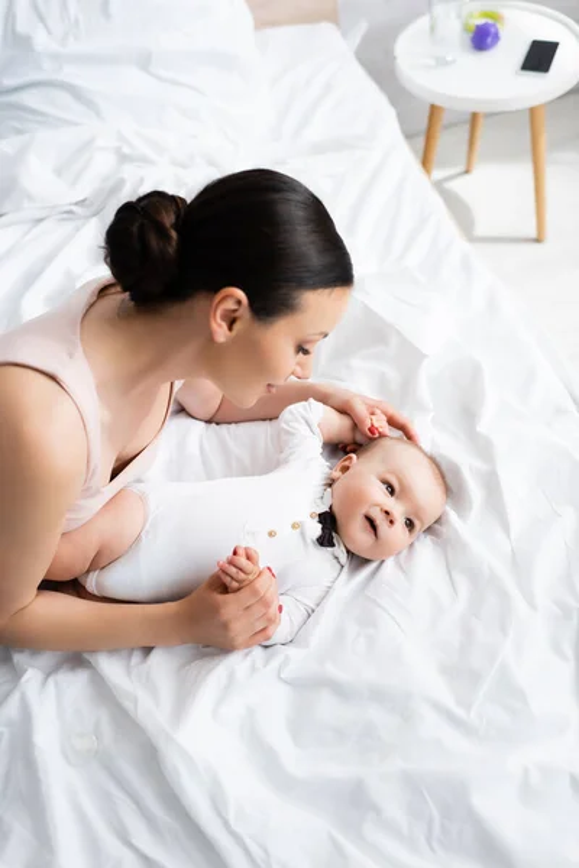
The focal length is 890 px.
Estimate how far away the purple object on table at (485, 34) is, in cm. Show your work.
Edge pixels: (485, 21), (485, 52)
True size across the view ≈ 7.7 cm
Size in the image = 52 - 21 = 31 px
Depth = focal length * true size / size in the image = 890 * 7.7 / 31 = 221.1 cm
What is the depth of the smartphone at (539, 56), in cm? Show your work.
Edge pixels: (545, 40), (533, 72)
True size across the view ≈ 8.5 cm
Size in the image = sqrt((545 - 533)^2 + (72 - 40)^2) = 34 px
Depth = focal length * true size / size in the image = 890 * 8.5 / 34 = 222.5 cm
